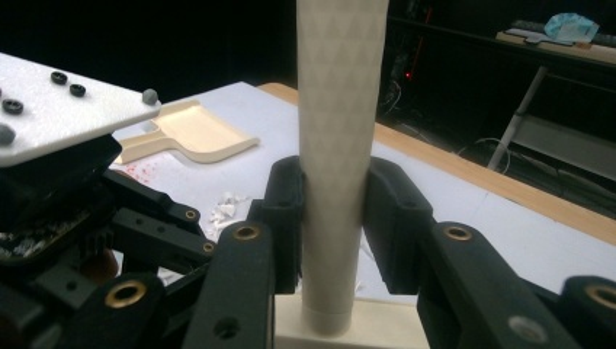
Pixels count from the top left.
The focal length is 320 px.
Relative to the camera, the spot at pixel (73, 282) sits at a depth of 0.12 m.
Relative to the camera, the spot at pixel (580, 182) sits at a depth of 1.48 m.
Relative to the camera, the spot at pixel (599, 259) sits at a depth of 0.34 m.
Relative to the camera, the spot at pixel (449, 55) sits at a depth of 1.68 m.
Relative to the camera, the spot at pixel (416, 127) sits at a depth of 1.97 m.
